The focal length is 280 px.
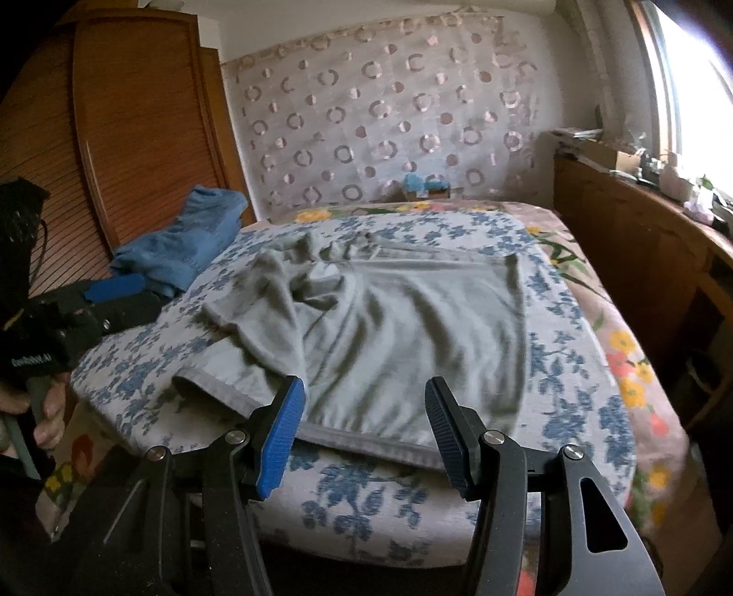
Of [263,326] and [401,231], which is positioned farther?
[401,231]

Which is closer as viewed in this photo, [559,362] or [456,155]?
[559,362]

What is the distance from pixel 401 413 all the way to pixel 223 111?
242.4cm

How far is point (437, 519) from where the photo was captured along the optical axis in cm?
12.8

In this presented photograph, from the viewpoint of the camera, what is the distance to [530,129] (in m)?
1.382

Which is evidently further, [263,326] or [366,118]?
[366,118]

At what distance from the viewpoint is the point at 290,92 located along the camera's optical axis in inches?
60.69

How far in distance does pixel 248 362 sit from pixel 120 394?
0.172 metres

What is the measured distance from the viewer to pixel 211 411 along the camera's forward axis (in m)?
0.201

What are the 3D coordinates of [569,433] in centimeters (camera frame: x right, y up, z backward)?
(13.5, -7.5, -14.1)

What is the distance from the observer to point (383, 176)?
186.4 cm

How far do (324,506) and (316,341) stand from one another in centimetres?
13.5

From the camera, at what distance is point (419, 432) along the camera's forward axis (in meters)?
0.164

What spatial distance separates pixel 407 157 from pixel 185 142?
143.2 cm

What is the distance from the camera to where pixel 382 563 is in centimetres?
12.0

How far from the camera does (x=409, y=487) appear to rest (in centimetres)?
14.6

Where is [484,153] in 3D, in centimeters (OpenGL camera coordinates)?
(83.1, 113.2, -159.1)
